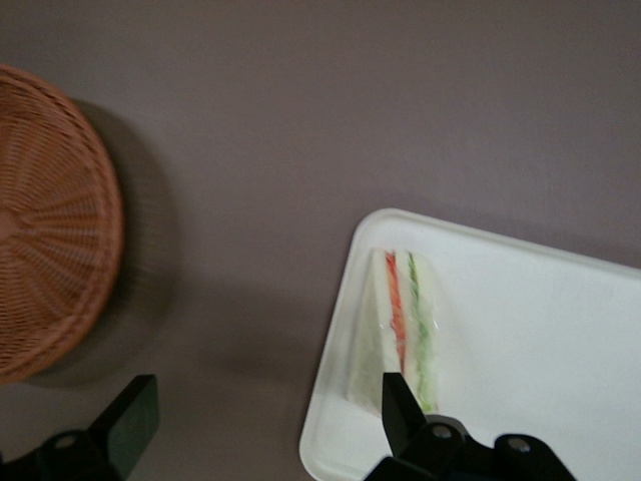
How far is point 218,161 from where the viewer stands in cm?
37.8

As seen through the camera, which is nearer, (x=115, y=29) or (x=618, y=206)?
(x=618, y=206)

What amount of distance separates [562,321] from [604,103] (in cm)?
19.4

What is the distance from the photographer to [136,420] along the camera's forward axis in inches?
4.94

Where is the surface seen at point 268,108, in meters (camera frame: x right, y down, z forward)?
(-0.052, -0.131, 0.372)

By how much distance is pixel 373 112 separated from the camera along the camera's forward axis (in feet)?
1.184

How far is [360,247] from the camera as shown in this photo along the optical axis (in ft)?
1.177

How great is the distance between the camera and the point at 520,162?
0.347 metres

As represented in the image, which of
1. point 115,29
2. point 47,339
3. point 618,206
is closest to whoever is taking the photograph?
point 618,206

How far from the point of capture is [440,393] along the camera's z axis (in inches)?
14.04

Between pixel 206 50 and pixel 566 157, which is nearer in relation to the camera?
pixel 566 157

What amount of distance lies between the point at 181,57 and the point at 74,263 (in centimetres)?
22.9

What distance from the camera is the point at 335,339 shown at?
1.198ft

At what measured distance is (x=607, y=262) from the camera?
34.0 centimetres

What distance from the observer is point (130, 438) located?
4.75 inches

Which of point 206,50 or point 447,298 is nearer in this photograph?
point 447,298

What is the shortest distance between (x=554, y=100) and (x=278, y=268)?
0.956 feet

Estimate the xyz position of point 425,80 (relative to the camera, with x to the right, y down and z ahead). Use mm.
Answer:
(93, -151, 355)

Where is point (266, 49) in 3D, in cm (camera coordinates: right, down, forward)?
(-5.4, -18.8, 37.1)

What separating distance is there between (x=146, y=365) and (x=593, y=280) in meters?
0.430

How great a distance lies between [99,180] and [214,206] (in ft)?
0.329

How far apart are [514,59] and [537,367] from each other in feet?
0.907

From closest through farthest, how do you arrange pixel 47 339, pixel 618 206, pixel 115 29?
pixel 618 206, pixel 47 339, pixel 115 29
